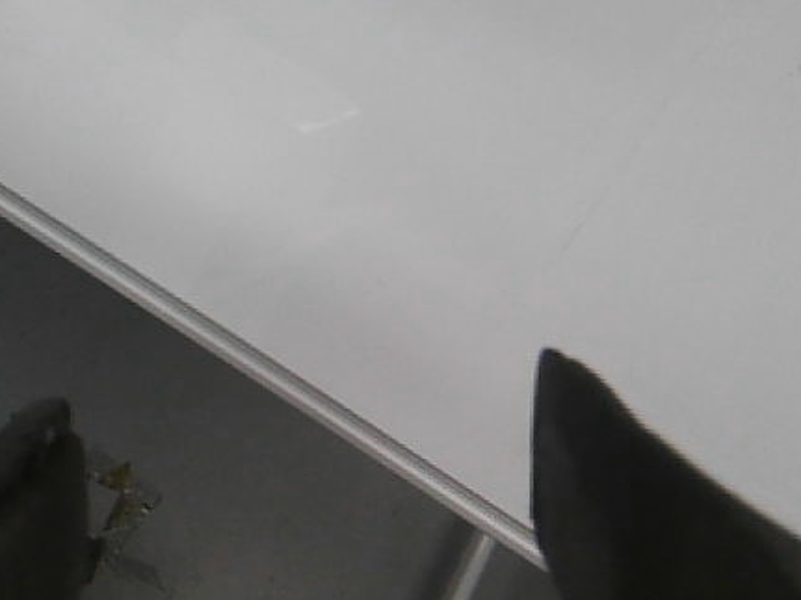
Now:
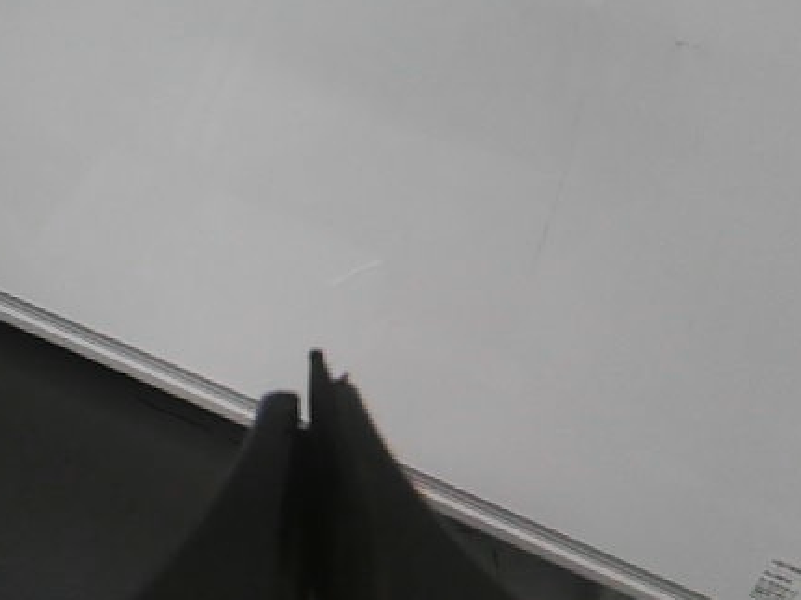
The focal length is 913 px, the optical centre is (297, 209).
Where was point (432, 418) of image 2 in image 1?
[396, 382]
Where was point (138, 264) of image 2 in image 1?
[101, 156]
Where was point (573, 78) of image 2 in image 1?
[662, 78]
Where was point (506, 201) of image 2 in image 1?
[541, 192]
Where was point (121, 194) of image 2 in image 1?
[93, 76]
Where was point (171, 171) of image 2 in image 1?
[156, 66]
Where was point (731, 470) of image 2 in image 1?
hidden
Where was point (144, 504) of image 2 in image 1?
[75, 310]
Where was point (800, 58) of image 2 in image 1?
out of view
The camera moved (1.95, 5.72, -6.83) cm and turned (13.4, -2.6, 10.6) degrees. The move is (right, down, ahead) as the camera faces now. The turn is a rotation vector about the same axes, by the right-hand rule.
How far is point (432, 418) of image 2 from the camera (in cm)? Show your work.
Same point in image 1: (396, 382)
Lens distortion: small
Without the rotation = (396, 382) rotated by (-13.4, 2.6, -10.6) degrees = (501, 591)
Parallax in y = 591 − 418 = 173 px
Pixels from centre = 591 − 209 = 382 px
Depth = (focal length × move down − pixels from centre × move ahead) / parallax = (913 × 5.72 − 382 × (-6.83)) / 173 = (5222.36 − (-2609.06)) / 173 = 7831.42 / 173 = 45.3 cm
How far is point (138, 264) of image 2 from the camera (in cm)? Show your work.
Same point in image 1: (101, 156)
Lens distortion: small
Without the rotation = (101, 156) rotated by (-13.4, 2.6, -10.6) degrees = (154, 403)
Parallax in y = 403 − 264 = 139 px
Pixels from centre = 403 − 209 = 194 px
Depth = (focal length × move down − pixels from centre × move ahead) / parallax = (913 × 5.72 − 194 × (-6.83)) / 139 = (5222.36 − (-1325.02)) / 139 = 6547.38 / 139 = 47.1 cm
